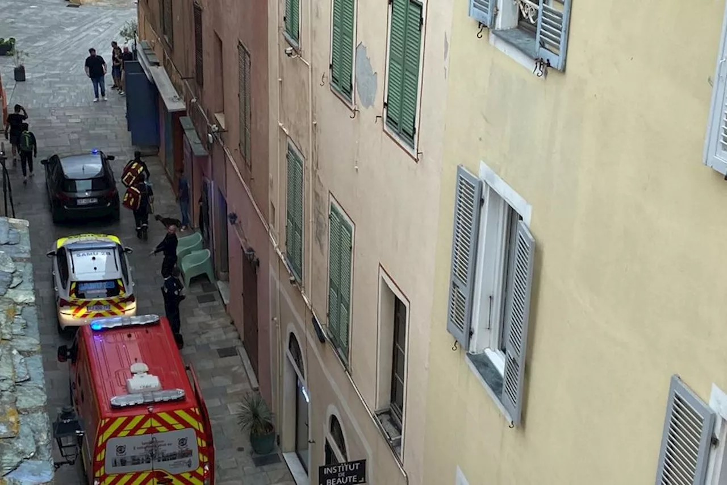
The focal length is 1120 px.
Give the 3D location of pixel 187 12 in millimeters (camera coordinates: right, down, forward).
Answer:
(-3912, -5103, 24922)

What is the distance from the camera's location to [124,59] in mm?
37031

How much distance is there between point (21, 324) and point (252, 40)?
9.43m

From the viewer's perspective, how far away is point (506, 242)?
868 cm

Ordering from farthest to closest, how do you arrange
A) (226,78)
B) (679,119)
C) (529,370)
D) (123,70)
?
(123,70)
(226,78)
(529,370)
(679,119)

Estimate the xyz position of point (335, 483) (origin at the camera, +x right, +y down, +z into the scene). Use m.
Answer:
(-0.31, 2.65, 12.40)

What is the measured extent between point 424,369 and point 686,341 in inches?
189

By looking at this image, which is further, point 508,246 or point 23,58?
point 23,58

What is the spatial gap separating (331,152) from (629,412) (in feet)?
23.4

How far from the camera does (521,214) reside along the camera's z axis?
800cm

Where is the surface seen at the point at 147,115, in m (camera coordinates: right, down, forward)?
(-6.07, -3.57, 31.66)

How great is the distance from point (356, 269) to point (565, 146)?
5.46 m

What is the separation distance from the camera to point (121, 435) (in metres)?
14.5

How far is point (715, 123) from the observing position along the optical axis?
5.44m

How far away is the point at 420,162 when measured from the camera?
1019cm

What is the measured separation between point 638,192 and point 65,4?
49362mm

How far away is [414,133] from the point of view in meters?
10.3

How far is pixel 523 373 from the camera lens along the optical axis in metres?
8.19

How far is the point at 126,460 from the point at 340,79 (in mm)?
5848

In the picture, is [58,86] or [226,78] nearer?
[226,78]

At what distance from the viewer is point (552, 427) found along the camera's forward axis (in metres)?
7.84

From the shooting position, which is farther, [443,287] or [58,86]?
[58,86]

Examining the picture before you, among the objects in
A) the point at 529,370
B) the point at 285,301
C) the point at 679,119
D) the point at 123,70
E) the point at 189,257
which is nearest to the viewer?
the point at 679,119
